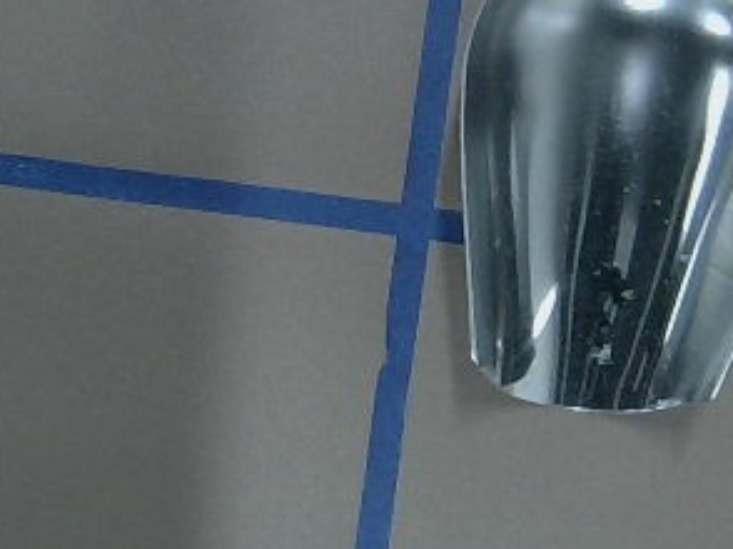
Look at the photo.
> I need the actual distance from the spot at pixel (115, 425) to the spot at pixel (210, 91), not the on-screen one. Roughly is fine.
11cm
> What distance is the spot at pixel (200, 430) from the camera at? Roughly is fine.
36cm
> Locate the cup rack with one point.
cup rack not visible
> At which pixel can you see a metal scoop, and how far away, in cm?
(644, 175), 31cm
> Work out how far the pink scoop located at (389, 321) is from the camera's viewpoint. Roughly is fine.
not in view
